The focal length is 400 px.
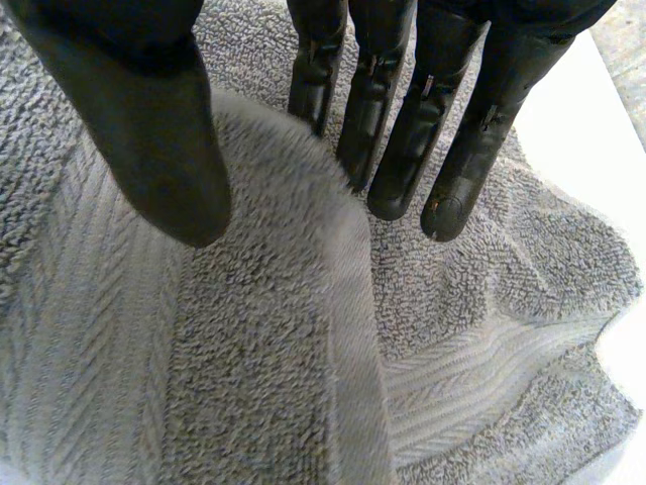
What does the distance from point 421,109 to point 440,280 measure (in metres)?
0.08

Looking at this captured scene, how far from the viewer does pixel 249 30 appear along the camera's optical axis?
15.6 cm

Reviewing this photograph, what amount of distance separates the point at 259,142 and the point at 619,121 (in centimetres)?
50.5

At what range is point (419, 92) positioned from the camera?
121 mm

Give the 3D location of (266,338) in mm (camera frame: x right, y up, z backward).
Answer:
(-16, -31, -125)

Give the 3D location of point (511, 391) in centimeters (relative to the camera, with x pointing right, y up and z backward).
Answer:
(8.7, -6.9, -17.9)

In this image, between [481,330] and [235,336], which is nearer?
[235,336]

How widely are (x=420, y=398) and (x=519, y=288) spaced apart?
0.265 ft

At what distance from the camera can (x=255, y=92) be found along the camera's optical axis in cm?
15.3

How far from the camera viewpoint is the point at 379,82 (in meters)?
0.13

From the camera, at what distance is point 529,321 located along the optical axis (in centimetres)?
20.0

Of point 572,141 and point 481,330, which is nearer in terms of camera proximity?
point 481,330

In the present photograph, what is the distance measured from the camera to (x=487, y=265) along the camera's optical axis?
18.9 cm

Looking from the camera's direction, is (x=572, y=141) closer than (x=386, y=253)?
No

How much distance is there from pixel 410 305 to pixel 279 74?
0.11 metres

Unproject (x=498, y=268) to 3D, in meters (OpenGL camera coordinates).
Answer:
(0.087, -0.014, -0.193)

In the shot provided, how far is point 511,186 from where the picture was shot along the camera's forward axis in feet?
0.74

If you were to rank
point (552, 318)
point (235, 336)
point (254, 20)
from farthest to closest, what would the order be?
point (552, 318), point (254, 20), point (235, 336)

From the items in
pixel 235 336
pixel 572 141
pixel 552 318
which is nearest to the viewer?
pixel 235 336

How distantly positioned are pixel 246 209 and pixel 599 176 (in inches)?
15.28

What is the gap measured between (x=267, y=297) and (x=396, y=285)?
0.204ft

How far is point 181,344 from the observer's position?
11.9 cm

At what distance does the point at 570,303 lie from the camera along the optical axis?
19.8cm
